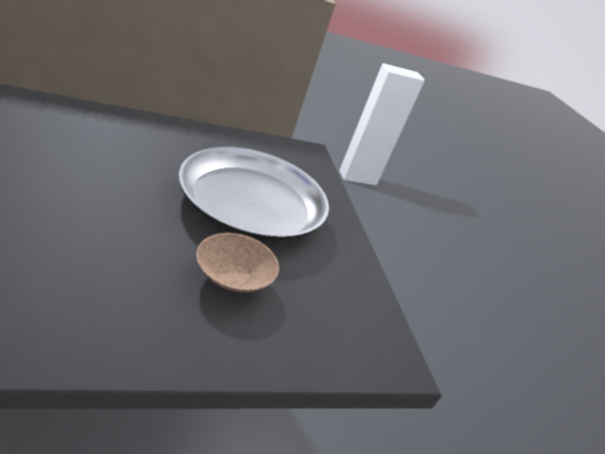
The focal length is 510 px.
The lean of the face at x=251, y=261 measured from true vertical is 55°.
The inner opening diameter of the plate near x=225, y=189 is 229 millimetres.
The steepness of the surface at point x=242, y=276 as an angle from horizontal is 0°.
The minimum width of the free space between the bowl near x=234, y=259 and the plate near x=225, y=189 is 9 millimetres.
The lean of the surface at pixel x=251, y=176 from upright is 90°.
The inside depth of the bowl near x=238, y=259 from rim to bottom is 27 millimetres.
